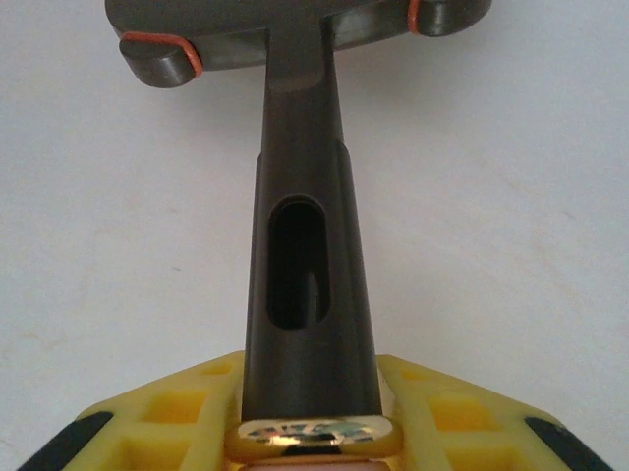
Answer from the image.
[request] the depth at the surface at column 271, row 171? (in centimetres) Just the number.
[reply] 8.7
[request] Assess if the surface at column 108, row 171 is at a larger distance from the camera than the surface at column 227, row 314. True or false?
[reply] True.
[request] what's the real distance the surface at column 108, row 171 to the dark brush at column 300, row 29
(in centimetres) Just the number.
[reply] 13.1
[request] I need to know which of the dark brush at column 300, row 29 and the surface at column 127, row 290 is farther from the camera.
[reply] surface at column 127, row 290
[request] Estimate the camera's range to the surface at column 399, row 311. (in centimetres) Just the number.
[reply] 15.0
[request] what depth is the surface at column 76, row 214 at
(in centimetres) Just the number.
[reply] 19.3
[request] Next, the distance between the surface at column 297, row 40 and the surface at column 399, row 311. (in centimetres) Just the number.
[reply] 10.2
